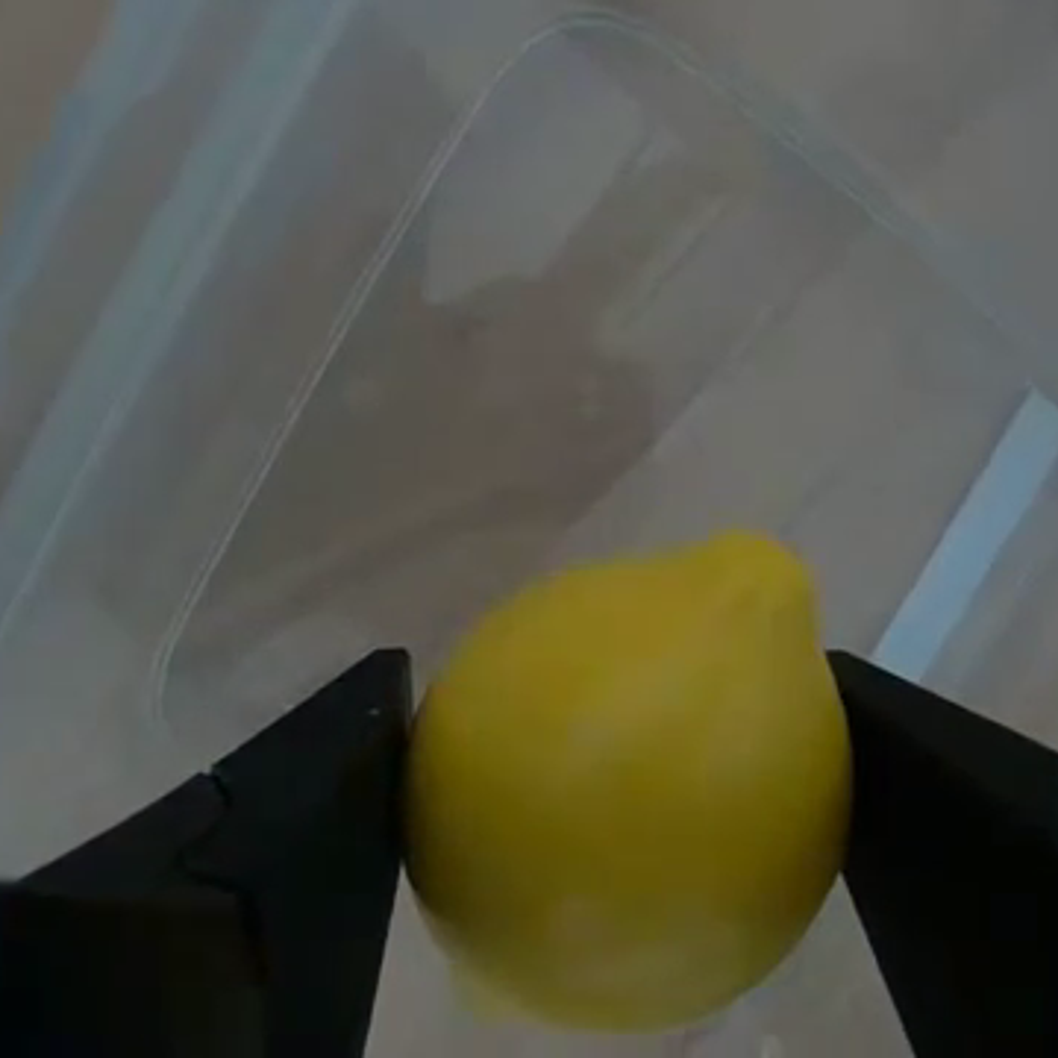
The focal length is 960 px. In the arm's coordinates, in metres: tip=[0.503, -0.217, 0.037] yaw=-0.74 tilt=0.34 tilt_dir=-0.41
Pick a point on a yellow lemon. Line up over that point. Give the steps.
Yellow lemon: at (633, 780)
Spot straight below the gripper: (615, 703)
Offset right in the picture ≈ -0.009 m
Offset up in the picture ≈ 0.004 m
Picture right, in the arm's axes = (cos(yaw), sin(yaw)) = (cos(-0.74), sin(-0.74)) = (0.738, -0.674)
Picture up, in the arm's axes = (-sin(yaw), cos(yaw)) = (0.674, 0.738)
Move = offset right · picture right + offset up · picture up = -0.009 · (0.738, -0.674) + 0.004 · (0.674, 0.738) = (-0.004, 0.009) m
Goal = tip + move = (0.503, -0.217) + (-0.004, 0.009) = (0.499, -0.208) m
Distance to move = √((-0.004)² + 0.009²) = 0.010 m
Lined up already (within 0.02 m)? 0.010 < 0.02, so yes
